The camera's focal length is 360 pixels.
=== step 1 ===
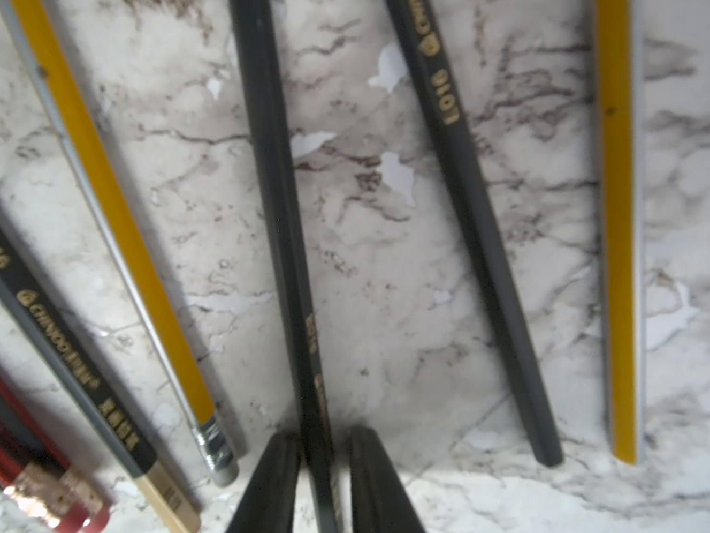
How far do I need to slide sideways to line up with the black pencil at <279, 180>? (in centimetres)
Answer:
0.7 cm to the left
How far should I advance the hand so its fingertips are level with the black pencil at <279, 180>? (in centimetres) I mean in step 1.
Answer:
0.7 cm
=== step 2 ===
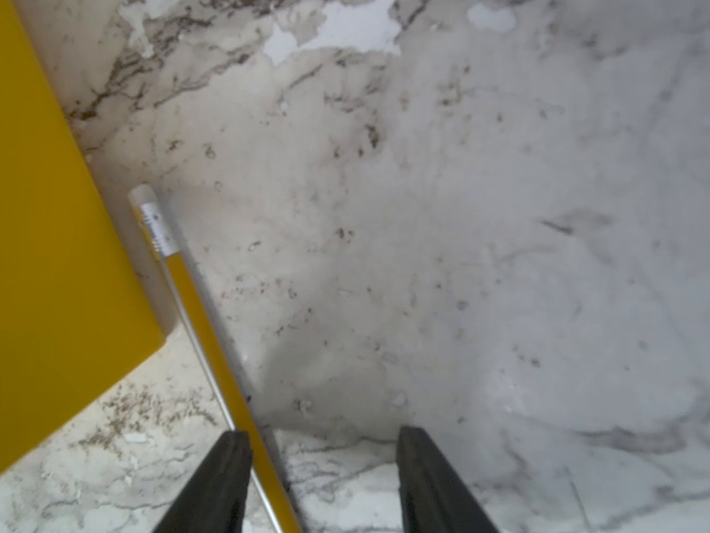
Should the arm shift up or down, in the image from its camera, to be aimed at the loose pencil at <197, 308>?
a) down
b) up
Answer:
b
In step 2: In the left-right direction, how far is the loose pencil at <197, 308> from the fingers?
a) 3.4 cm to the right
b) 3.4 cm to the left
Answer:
b
